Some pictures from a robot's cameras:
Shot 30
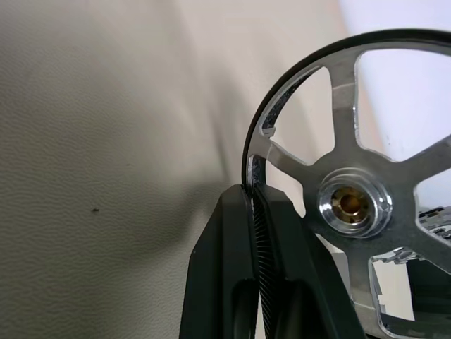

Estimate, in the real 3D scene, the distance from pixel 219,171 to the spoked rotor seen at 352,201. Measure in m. 0.056 m
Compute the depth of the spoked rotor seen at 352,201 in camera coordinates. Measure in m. 0.076 m
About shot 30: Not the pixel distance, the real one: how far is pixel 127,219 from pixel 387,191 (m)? 0.071 m
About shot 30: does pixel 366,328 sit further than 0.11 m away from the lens no
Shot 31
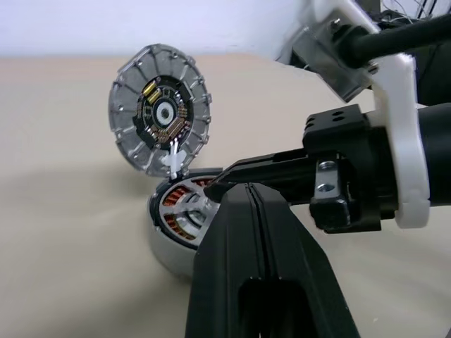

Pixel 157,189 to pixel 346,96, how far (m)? 0.139 m
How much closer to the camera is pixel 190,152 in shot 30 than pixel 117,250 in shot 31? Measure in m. 0.080 m
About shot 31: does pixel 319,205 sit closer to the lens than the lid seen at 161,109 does yes
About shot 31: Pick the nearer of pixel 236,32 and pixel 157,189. pixel 157,189
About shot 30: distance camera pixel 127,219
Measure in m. 0.080 m
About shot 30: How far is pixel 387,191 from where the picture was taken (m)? 0.070 m
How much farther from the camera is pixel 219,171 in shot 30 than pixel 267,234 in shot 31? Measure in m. 0.049 m
